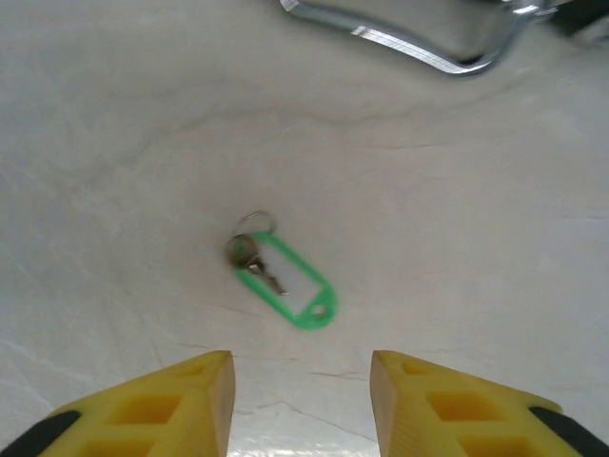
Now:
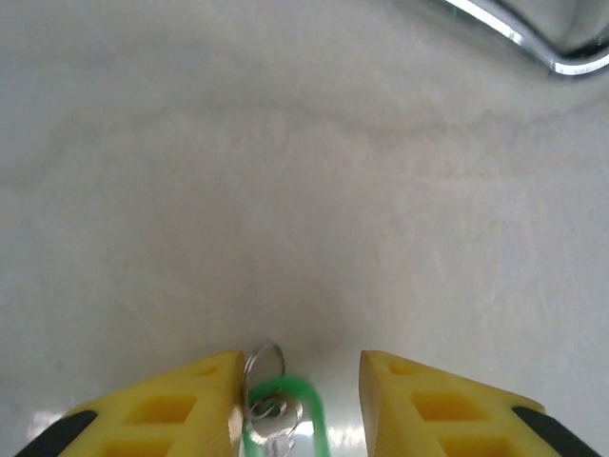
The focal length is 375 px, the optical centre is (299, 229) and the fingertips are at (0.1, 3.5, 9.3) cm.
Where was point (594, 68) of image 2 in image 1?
[481, 69]
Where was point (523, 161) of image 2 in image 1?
[445, 135]
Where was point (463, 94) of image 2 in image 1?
[395, 94]
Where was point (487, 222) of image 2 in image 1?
[424, 178]
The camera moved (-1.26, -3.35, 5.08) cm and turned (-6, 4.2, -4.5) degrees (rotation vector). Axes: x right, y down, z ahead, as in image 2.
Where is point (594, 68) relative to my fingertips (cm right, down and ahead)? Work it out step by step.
Same point in image 1: (481, 69)
Lens distortion: small
Corrected for the turn = (481, 69) rotated by (6, -4.2, 4.5) degrees = (470, 41)
Shift in x = 470 - 594 = -124 px
Pixels from centre = 470 - 299 = 171 px
Depth = (focal length * move right - pixels from centre * move ahead) / shift = (375 * (-1.26) - 171 * 5.08) / (-124) = (-472.5 - 868.68) / (-124) = -1341.18 / (-124) = 10.8 cm
Right of the camera = (x - centre x) * depth / focal length = (594 - 299) * 10.8 / 375 = 8.5 cm
Down from the camera = (y - centre y) * depth / focal length = (68 - 229) * 10.8 / 375 = -4.6 cm
Offset = (right, down, depth) - fingertips = (8.5, -4.6, 10.8) - (0.1, 3.5, 9.3) = (8.4, -8.1, 1.5) cm
Between the fingers? no
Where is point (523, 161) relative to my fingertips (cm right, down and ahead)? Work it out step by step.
Same point in image 1: (445, 135)
Lens distortion: small
Corrected for the turn = (445, 135) rotated by (6, -4.2, 4.5) degrees = (426, 106)
Shift in x = 426 - 523 = -97 px
Pixels from centre = 426 - 299 = 127 px
Depth = (focal length * move right - pixels from centre * move ahead) / shift = (375 * (-1.26) - 127 * 5.08) / (-97) = (-472.5 - 645.16) / (-97) = -1117.66 / (-97) = 11.5 cm
Right of the camera = (x - centre x) * depth / focal length = (523 - 299) * 11.5 / 375 = 6.9 cm
Down from the camera = (y - centre y) * depth / focal length = (161 - 229) * 11.5 / 375 = -2.1 cm
Offset = (right, down, depth) - fingertips = (6.9, -2.1, 11.5) - (0.1, 3.5, 9.3) = (6.8, -5.6, 2.2) cm
Between the fingers? no
